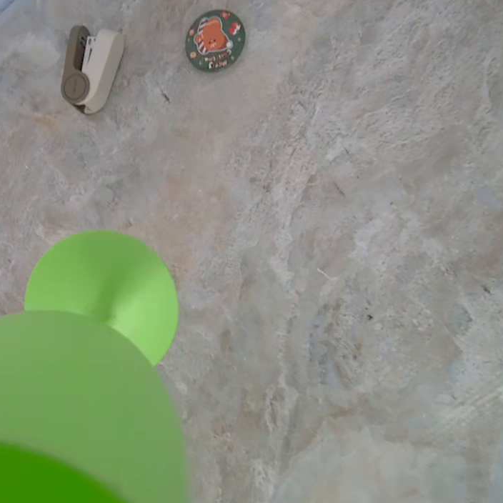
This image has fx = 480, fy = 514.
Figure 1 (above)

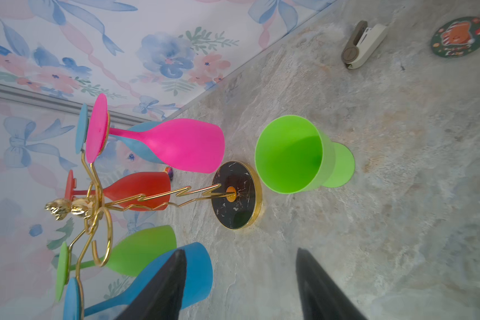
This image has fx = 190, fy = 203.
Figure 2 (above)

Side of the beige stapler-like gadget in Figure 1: left.
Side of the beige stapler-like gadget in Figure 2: right.
